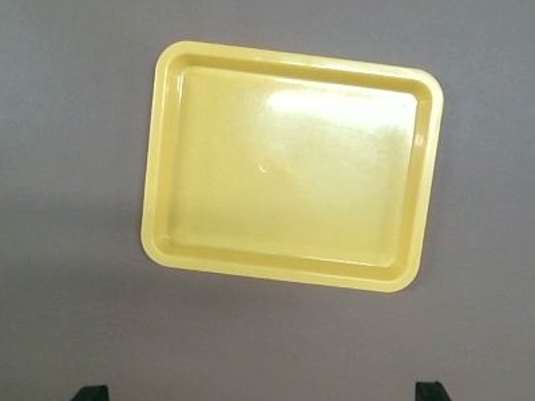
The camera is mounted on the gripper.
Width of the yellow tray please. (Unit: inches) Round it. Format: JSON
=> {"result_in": 13}
